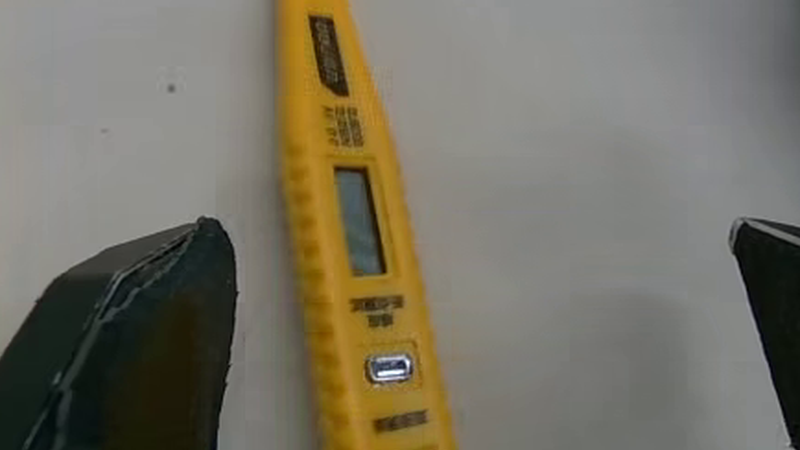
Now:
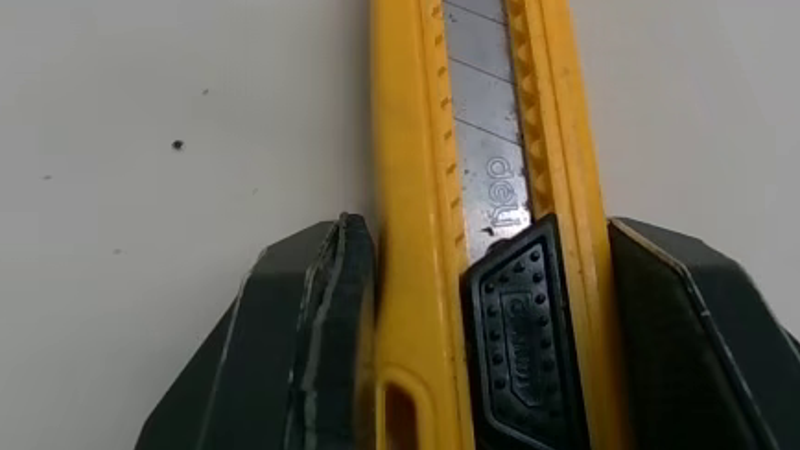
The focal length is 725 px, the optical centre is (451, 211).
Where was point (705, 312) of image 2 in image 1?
on the gripper
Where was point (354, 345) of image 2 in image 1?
on the gripper
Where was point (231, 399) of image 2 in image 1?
on the gripper
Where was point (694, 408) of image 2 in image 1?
on the gripper
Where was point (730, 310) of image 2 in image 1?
on the gripper
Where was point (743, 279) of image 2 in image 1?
on the gripper
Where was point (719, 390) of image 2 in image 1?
on the gripper
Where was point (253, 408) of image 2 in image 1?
on the gripper
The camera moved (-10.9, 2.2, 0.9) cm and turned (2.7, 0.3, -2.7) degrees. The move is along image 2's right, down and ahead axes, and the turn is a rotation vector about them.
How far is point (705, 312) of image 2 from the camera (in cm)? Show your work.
Match in image 1: it moves with the camera, so can't triangulate
Depth by eye ≈ 6.8 cm
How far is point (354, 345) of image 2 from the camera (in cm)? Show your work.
Match in image 1: it moves with the camera, so can't triangulate
Depth by eye ≈ 6.7 cm
